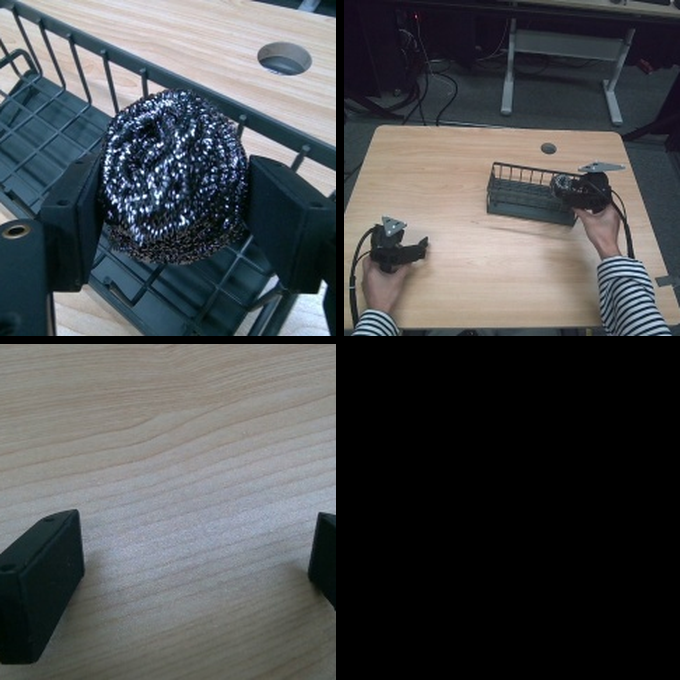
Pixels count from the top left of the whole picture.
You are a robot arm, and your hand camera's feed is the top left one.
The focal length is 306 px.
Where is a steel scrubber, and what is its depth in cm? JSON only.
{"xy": [173, 185], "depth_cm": 8.7}
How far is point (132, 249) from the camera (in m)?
0.091
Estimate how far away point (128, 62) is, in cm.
15.1
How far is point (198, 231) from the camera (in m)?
0.088
